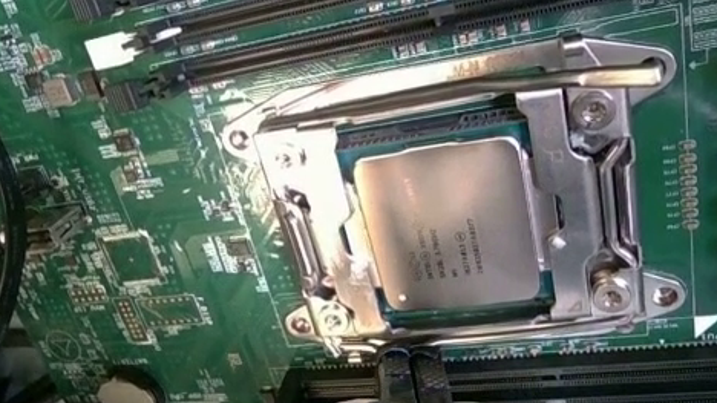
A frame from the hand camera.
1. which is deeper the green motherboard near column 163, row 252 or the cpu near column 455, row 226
the green motherboard
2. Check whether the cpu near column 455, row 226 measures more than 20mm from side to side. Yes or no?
yes
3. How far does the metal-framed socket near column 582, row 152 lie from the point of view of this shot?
131mm
